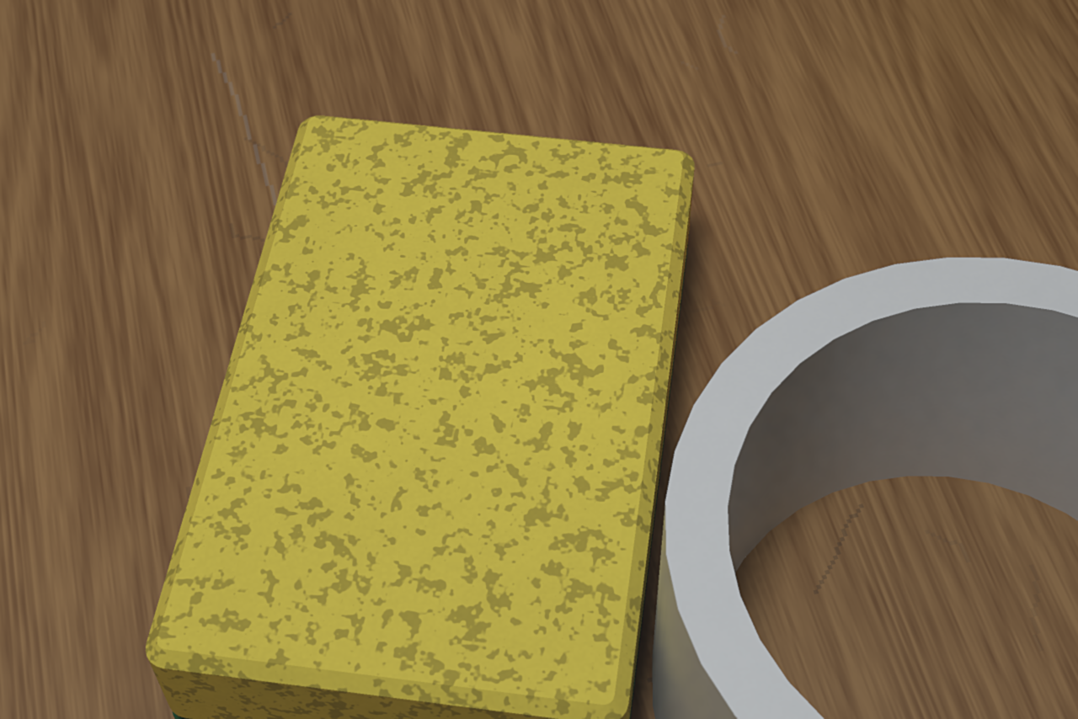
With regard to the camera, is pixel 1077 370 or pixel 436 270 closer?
pixel 1077 370

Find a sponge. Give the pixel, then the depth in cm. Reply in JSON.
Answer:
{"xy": [435, 435], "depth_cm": 26.9}

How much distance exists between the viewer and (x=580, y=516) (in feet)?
0.856

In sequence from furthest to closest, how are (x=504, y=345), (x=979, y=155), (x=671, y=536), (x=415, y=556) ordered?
(x=979, y=155), (x=504, y=345), (x=415, y=556), (x=671, y=536)

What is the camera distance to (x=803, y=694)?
0.897 ft

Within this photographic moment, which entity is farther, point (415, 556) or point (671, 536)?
point (415, 556)

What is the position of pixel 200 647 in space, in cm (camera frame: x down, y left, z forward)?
(4.0, 4.7, 25.0)

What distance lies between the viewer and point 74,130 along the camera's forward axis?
343 mm

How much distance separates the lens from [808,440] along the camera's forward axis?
27.3cm

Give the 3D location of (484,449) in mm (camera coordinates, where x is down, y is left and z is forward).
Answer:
(14, 8, 268)

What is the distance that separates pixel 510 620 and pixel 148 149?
0.137 metres

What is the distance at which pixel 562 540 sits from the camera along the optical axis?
0.259m

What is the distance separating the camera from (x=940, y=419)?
28.1 cm

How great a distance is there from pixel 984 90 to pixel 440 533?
0.503ft

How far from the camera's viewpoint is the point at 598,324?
0.281m

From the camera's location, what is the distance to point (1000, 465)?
0.289 metres

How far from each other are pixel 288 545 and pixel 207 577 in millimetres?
12

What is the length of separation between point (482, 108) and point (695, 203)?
1.84 inches
